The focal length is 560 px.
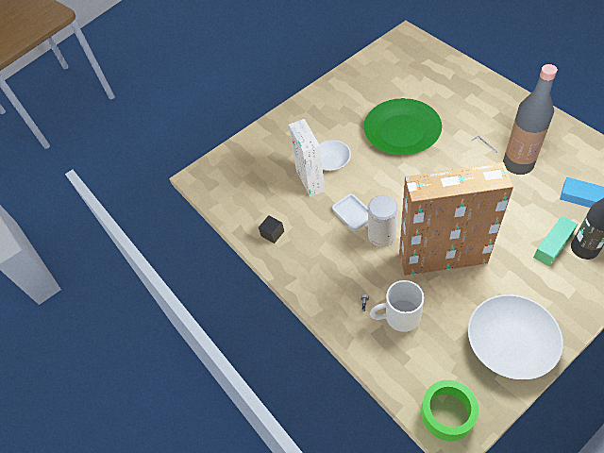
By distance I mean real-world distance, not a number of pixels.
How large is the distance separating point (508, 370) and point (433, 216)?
0.34m

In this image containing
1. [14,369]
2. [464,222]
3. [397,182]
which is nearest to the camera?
[464,222]

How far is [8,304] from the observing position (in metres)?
2.11

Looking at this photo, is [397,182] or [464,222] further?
[397,182]

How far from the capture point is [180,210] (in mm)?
2266

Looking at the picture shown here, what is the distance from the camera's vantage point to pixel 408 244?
3.834ft

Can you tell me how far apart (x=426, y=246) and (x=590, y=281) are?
375 millimetres

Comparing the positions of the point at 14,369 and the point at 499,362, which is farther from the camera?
the point at 14,369

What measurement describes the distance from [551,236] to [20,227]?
200.4 centimetres

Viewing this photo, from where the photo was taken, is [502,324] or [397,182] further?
[397,182]

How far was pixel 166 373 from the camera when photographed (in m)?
1.89

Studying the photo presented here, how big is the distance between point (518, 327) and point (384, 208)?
374 mm

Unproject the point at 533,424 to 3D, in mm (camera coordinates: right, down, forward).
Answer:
(690, 589, 1681)

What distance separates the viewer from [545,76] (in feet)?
3.84

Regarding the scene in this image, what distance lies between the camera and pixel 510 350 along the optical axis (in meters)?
1.15

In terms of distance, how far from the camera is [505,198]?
1066 millimetres

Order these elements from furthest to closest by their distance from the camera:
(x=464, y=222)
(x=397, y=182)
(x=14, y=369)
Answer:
(x=14, y=369)
(x=397, y=182)
(x=464, y=222)

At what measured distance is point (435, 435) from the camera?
107.5 cm

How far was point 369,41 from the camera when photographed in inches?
107.08

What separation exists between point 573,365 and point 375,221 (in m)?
0.97

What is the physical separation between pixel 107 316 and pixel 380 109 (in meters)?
1.22

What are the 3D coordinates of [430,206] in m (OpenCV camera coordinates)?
(0.242, -0.038, 1.061)

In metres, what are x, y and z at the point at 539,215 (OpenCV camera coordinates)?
(0.559, -0.026, 1.328)
